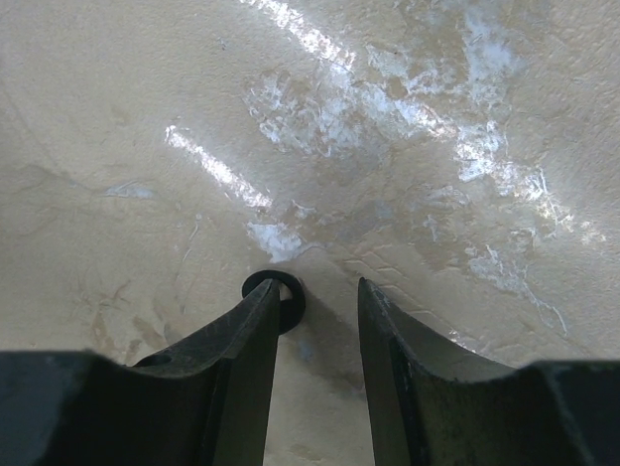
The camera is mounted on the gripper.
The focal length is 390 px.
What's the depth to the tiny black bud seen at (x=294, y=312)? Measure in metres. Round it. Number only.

0.16

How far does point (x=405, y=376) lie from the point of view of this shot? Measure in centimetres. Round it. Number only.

7

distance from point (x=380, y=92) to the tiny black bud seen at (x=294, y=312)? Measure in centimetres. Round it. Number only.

9

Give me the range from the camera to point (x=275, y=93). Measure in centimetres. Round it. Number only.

15

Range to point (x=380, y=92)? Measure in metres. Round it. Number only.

0.14

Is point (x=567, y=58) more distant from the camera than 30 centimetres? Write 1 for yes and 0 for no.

0

